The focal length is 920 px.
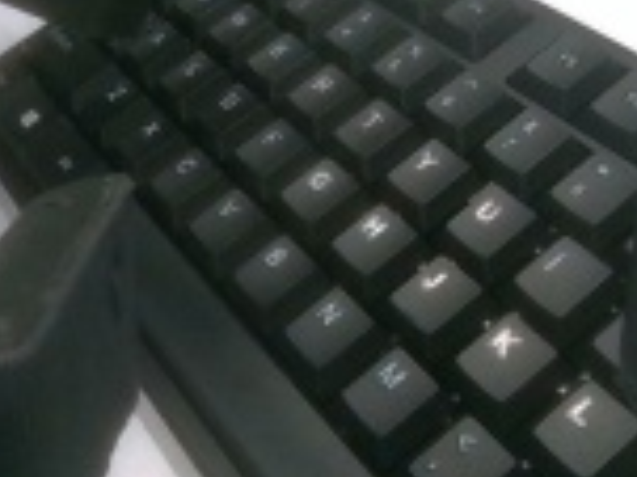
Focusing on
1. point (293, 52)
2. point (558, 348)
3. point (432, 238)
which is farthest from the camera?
point (293, 52)

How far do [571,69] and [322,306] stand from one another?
0.07 m

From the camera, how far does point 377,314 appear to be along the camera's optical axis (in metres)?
0.18

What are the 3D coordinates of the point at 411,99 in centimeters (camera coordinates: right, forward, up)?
(2.1, 20.9, 3.2)

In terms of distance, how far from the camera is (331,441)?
0.540 feet

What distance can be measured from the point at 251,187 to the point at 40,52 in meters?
0.09

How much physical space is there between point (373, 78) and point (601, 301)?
0.08 meters

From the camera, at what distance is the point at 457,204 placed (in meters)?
0.19

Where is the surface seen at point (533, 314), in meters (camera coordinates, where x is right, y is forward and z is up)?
(0.039, 0.170, -0.014)

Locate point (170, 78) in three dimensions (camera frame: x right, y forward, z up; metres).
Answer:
(-0.038, 0.233, 0.041)

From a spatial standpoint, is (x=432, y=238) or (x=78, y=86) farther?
(x=78, y=86)

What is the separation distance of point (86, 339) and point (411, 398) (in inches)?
3.60

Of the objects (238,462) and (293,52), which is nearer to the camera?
(238,462)

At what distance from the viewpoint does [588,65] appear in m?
0.20

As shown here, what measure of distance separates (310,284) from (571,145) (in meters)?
0.06

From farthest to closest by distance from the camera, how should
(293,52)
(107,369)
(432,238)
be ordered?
(293,52) → (432,238) → (107,369)

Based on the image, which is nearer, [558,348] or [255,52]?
[558,348]

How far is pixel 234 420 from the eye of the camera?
0.17 m

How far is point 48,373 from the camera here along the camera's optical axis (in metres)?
0.07

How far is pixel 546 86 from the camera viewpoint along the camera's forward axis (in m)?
0.20

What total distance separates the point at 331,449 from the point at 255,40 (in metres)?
0.11

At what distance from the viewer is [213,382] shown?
0.589 feet

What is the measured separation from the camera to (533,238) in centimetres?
17.9
